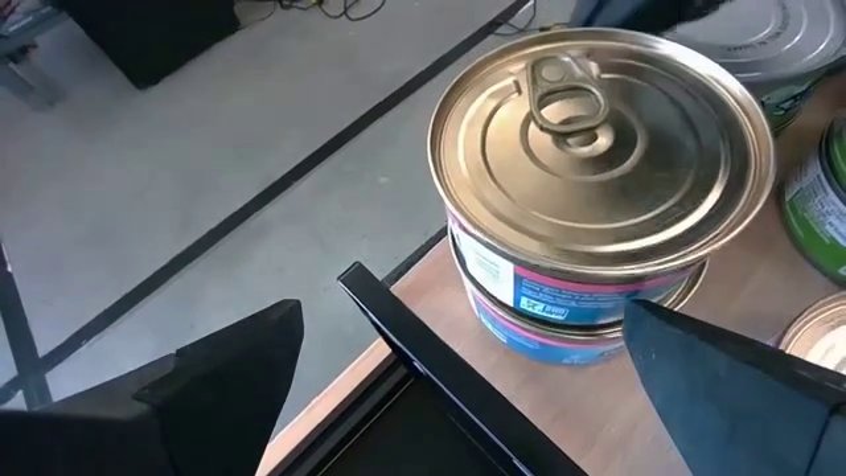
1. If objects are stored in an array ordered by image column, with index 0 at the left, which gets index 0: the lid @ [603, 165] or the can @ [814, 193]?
The lid
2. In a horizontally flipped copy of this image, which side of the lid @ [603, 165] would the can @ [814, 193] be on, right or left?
Left
